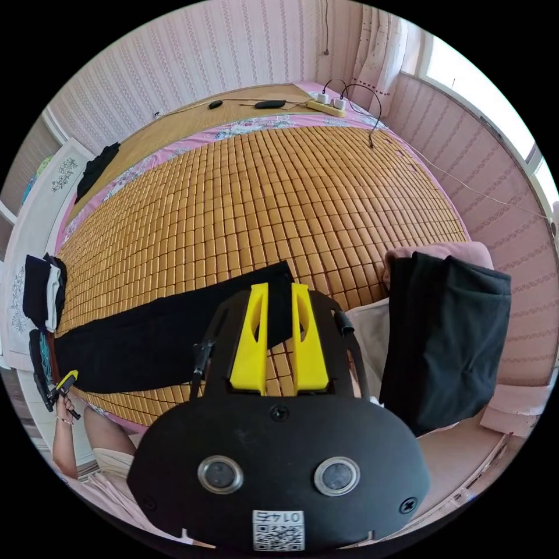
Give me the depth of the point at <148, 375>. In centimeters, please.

Looks like 26.7 cm.

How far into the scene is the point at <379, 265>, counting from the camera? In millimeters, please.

Its depth is about 304 mm.

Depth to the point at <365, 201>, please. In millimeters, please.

Somewhere near 351 mm.

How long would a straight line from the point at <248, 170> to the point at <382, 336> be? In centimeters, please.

Straight line: 51.5 cm.

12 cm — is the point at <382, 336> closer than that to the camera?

Nope.

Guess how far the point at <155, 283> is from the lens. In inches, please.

Maybe 12.8 in.

